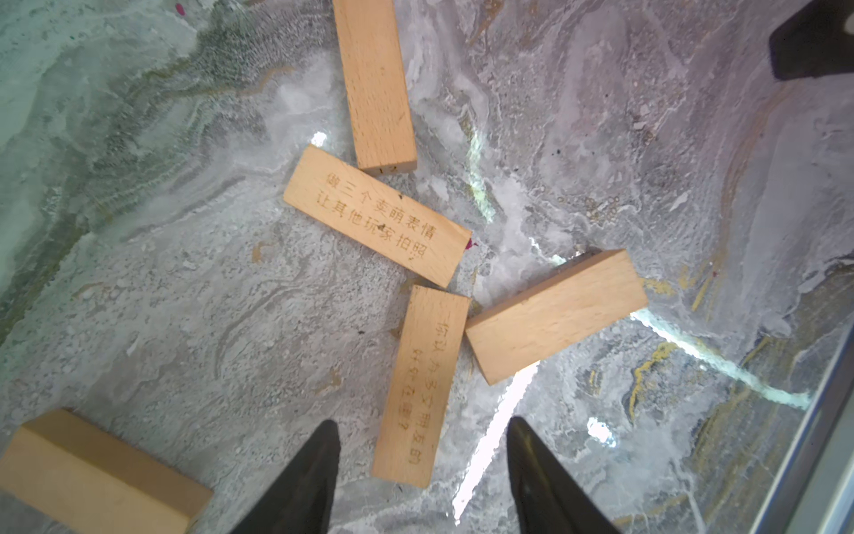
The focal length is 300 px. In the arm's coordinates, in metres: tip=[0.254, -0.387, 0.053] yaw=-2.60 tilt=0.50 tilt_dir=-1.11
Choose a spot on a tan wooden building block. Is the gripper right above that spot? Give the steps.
Tan wooden building block: pixel (330, 190)
Where the gripper would land: (421, 396)
Gap right in the picture ≈ -0.036 m
Gap up in the picture ≈ 0.079 m
Picture right, in the arm's axes = (cos(yaw), sin(yaw)) = (cos(-2.60), sin(-2.60)) = (-0.857, -0.516)
Picture up, in the arm's axes = (-sin(yaw), cos(yaw)) = (0.516, -0.857)
Move = gap right * picture right + gap up * picture up = -0.036 * (-0.857, -0.516) + 0.079 * (0.516, -0.857) = (0.072, -0.049) m
Goal = tip + move = (0.254, -0.387) + (0.072, -0.049) = (0.326, -0.436) m
Length of the move = sqrt(0.072^2 + (-0.049)^2) = 0.087 m
Lined up (within 0.02 m)? 0.087 >= 0.02, so no
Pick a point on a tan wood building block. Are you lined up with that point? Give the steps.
Tan wood building block: pixel (594, 293)
Where the gripper would land: (421, 396)
Gap right in the picture ≈ 0.073 m
Gap up in the picture ≈ 0.038 m
Picture right, in the arm's axes = (cos(yaw), sin(yaw)) = (cos(-2.60), sin(-2.60)) = (-0.857, -0.516)
Picture up, in the arm's axes = (-sin(yaw), cos(yaw)) = (0.516, -0.857)
Move = gap right * picture right + gap up * picture up = 0.073 * (-0.857, -0.516) + 0.038 * (0.516, -0.857) = (-0.043, -0.070) m
Goal = tip + move = (0.254, -0.387) + (-0.043, -0.070) = (0.211, -0.457) m
Length of the move = sqrt((-0.043)^2 + (-0.070)^2) = 0.082 m
Lined up (within 0.02 m)? 0.082 >= 0.02, so no
